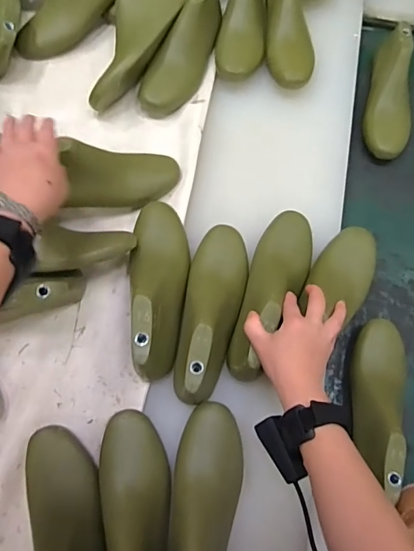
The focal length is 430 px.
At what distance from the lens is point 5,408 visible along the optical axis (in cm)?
54.8

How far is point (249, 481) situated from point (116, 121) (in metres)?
0.58

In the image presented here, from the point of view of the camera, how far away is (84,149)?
56.5 cm

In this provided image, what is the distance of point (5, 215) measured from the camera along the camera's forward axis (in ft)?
1.28

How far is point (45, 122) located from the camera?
500 mm

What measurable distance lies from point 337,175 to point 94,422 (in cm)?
51.3

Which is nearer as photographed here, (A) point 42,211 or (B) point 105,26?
(A) point 42,211

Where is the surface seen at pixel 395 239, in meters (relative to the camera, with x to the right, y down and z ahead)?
(0.302, -0.058, 0.680)

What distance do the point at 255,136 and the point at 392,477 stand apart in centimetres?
52.8

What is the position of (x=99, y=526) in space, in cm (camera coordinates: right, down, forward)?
(-12.1, 28.4, 47.1)

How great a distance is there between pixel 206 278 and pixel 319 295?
0.492ft

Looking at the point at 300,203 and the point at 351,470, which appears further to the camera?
the point at 300,203

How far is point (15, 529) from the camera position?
501mm

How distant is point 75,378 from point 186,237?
245 mm

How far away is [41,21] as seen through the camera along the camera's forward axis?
72.9 centimetres

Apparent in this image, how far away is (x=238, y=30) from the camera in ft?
2.35

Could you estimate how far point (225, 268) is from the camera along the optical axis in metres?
0.58

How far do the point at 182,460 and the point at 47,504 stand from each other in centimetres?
15.8

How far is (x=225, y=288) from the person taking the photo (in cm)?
56.7

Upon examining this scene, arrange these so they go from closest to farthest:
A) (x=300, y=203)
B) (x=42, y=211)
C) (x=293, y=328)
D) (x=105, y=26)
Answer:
(x=42, y=211), (x=293, y=328), (x=300, y=203), (x=105, y=26)

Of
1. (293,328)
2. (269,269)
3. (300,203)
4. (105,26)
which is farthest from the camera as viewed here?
(105,26)

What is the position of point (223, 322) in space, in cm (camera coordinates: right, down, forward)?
(2.0, 5.9, 53.7)

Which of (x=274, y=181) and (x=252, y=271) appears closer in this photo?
(x=252, y=271)
